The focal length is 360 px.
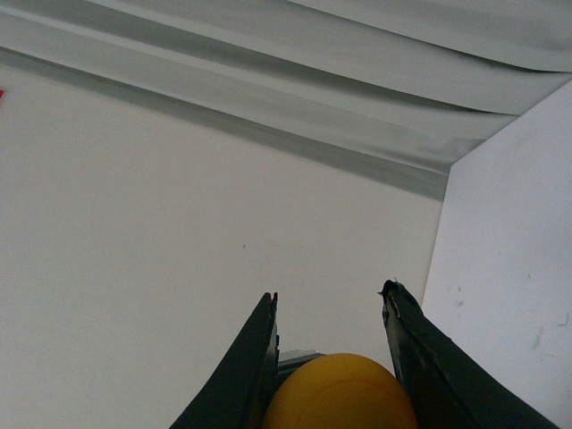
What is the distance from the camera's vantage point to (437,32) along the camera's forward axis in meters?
0.454

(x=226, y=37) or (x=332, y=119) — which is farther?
(x=332, y=119)

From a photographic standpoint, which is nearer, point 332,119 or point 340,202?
point 332,119

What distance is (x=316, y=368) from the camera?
7.6 cm

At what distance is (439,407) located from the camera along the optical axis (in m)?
0.071

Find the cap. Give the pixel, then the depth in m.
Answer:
[340,393], 0.071 m

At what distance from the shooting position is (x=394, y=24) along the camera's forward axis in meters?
0.454

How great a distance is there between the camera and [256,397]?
0.215ft

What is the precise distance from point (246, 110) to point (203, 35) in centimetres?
24.3

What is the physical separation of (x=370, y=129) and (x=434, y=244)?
30.3cm

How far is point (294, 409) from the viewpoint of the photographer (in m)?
0.070

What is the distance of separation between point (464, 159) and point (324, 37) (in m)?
0.452

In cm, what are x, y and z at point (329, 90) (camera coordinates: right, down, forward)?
(7.6, -22.8, 63.0)

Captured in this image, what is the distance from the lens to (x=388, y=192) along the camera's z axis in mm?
833

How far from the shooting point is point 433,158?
811 mm

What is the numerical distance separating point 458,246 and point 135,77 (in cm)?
76.8

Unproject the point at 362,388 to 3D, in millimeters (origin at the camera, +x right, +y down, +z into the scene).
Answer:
(15, 34, 72)

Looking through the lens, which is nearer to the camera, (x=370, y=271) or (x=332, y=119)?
(x=332, y=119)
